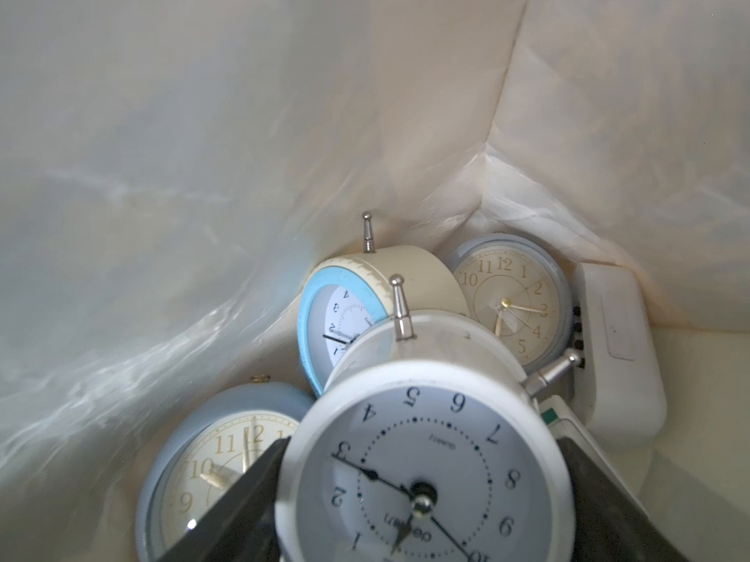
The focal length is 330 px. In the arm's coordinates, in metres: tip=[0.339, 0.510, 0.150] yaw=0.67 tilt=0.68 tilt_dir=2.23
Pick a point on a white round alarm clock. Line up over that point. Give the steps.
White round alarm clock: pixel (420, 471)
Where the gripper would land: (426, 458)
Offset right in the picture ≈ -0.001 m
Offset up in the picture ≈ 0.001 m
Picture right, in the arm's axes = (cos(yaw), sin(yaw)) = (cos(0.67), sin(0.67)) = (0.784, 0.621)
Picture up, in the arm's axes = (-sin(yaw), cos(yaw)) = (-0.621, 0.784)
Move = offset right × picture right + offset up × picture up = -0.001 × (0.784, 0.621) + 0.001 × (-0.621, 0.784) = (-0.001, 0.000) m
Goal = tip + move = (0.339, 0.510) + (-0.001, 0.000) = (0.338, 0.510) m
Length of the move = √((-0.001)² + 0.000²) = 0.001 m
Already lined up (within 0.02 m)? 0.001 < 0.02, so yes
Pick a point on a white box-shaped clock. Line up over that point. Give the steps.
White box-shaped clock: pixel (618, 350)
Where the gripper would land: (426, 458)
Offset right in the picture ≈ 0.098 m
Offset up in the picture ≈ 0.029 m
Picture right, in the arm's axes = (cos(yaw), sin(yaw)) = (cos(0.67), sin(0.67)) = (0.784, 0.621)
Picture up, in the arm's axes = (-sin(yaw), cos(yaw)) = (-0.621, 0.784)
Move = offset right × picture right + offset up × picture up = 0.098 × (0.784, 0.621) + 0.029 × (-0.621, 0.784) = (0.059, 0.084) m
Goal = tip + move = (0.339, 0.510) + (0.059, 0.084) = (0.398, 0.594) m
Length of the move = √(0.059² + 0.084²) = 0.103 m
Already lined up (within 0.02 m)? 0.103 ≥ 0.02, so no
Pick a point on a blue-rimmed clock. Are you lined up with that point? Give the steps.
Blue-rimmed clock: pixel (330, 318)
Where the gripper would land: (426, 458)
Offset right in the picture ≈ -0.048 m
Offset up in the picture ≈ 0.043 m
Picture right, in the arm's axes = (cos(yaw), sin(yaw)) = (cos(0.67), sin(0.67)) = (0.784, 0.621)
Picture up, in the arm's axes = (-sin(yaw), cos(yaw)) = (-0.621, 0.784)
Move = offset right × picture right + offset up × picture up = -0.048 × (0.784, 0.621) + 0.043 × (-0.621, 0.784) = (-0.064, 0.004) m
Goal = tip + move = (0.339, 0.510) + (-0.064, 0.004) = (0.275, 0.514) m
Length of the move = √((-0.064)² + 0.004²) = 0.064 m
Lined up (within 0.02 m)? 0.064 ≥ 0.02, so no
